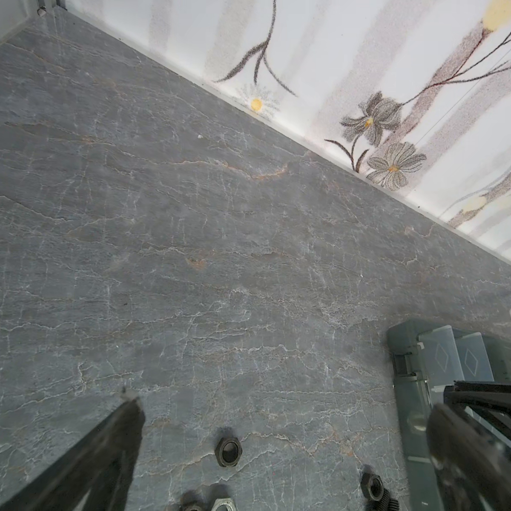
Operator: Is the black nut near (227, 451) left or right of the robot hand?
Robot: left
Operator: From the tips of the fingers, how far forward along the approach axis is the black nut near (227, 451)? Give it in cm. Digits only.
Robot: 9.0
